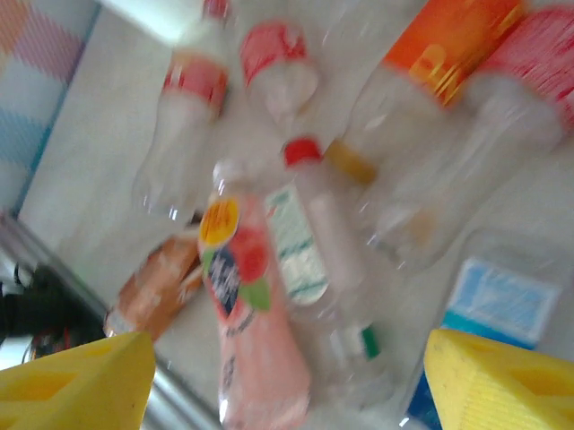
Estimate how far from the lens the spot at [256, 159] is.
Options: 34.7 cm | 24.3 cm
34.7 cm
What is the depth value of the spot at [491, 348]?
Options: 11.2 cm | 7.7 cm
7.7 cm
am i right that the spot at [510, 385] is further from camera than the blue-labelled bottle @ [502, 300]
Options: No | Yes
No
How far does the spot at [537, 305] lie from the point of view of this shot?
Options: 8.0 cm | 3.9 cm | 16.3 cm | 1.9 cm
16.3 cm
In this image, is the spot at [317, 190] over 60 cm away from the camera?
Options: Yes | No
No
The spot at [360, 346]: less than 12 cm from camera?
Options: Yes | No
No
